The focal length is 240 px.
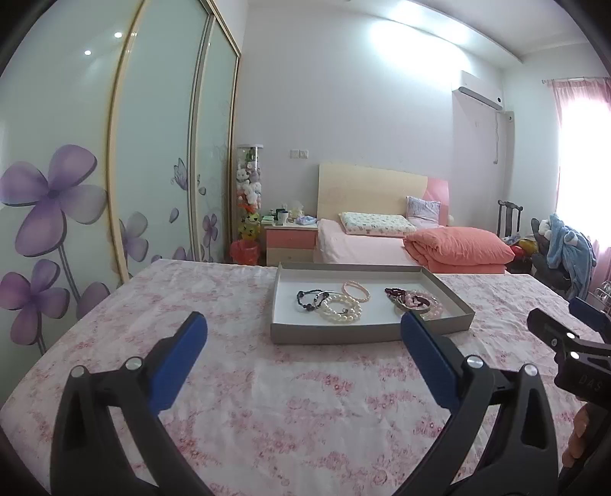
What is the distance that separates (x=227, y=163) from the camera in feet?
6.746

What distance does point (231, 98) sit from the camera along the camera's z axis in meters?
1.857

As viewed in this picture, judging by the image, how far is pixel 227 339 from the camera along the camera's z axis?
0.937 ft

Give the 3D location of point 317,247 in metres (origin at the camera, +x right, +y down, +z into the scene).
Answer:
(0.104, -0.013, 1.914)

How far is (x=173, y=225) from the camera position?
1.220 metres

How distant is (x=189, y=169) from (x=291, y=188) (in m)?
1.101

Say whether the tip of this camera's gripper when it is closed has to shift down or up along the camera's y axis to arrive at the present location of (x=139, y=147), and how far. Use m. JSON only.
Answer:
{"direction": "up", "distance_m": 0.489}

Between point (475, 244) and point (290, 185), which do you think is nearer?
point (475, 244)

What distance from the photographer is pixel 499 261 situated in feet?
3.684

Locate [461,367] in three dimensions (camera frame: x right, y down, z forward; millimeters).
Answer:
(54, 41, 60)

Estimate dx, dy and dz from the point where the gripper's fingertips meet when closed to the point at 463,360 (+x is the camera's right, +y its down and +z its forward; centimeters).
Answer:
(5.8, 0.6, -6.6)

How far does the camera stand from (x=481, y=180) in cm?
222.0

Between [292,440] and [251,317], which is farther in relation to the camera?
[251,317]

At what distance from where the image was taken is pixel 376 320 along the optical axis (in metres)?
0.344

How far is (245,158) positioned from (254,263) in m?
0.953

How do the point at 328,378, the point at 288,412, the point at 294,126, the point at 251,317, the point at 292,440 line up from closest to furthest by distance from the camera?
the point at 292,440 < the point at 288,412 < the point at 328,378 < the point at 251,317 < the point at 294,126

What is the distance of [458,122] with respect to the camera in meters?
2.007

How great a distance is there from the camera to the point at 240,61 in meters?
1.785

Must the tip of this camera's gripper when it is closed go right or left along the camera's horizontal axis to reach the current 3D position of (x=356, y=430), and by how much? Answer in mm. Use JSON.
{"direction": "right", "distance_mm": 48}

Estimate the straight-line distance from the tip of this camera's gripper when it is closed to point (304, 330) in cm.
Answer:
16.3

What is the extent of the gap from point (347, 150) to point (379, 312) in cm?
209.0

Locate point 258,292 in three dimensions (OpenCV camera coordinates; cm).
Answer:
(-8.3, 7.9, 41.4)

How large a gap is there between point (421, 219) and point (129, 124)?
238.6 centimetres

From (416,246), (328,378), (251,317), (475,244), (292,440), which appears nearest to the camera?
(292,440)

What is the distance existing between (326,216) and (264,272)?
182.0 cm

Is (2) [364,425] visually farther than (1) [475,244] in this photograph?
No

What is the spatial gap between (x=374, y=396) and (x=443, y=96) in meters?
2.976
